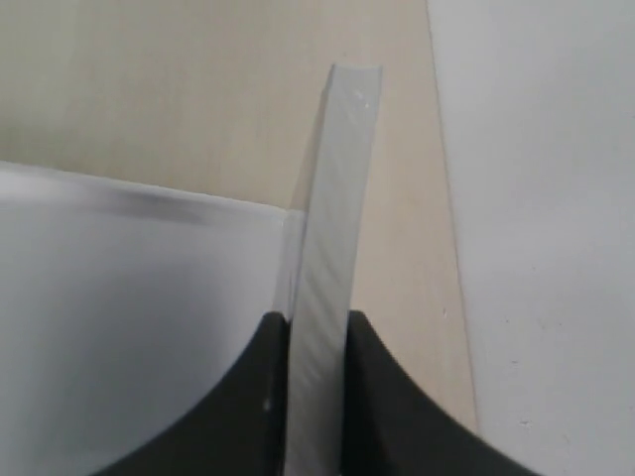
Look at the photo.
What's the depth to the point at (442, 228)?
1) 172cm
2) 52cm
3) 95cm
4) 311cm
2
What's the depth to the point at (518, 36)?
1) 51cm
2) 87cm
1
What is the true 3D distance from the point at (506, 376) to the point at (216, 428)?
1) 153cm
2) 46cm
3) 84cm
2
